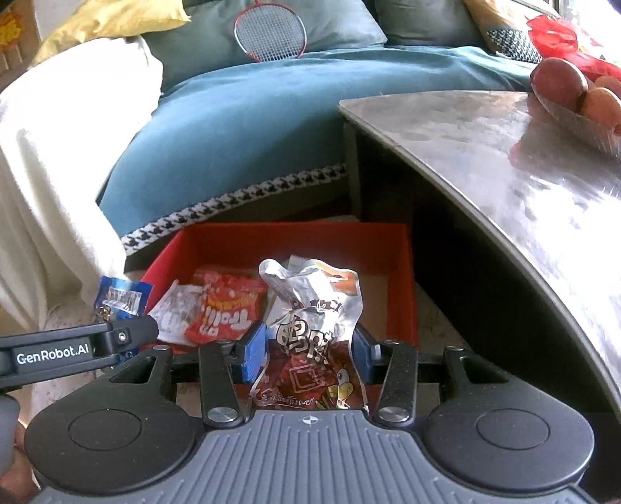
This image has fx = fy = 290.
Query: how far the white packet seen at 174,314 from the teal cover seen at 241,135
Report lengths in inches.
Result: 8.6 inches
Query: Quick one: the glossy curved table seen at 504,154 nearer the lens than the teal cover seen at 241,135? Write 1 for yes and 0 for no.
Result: 1
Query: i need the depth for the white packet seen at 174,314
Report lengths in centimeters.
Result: 27.7 centimeters
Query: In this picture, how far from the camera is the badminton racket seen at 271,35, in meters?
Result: 0.628 meters
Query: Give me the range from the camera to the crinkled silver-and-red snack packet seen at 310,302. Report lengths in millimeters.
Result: 138 millimeters
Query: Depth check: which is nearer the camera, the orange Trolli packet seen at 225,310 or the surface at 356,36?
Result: the orange Trolli packet seen at 225,310
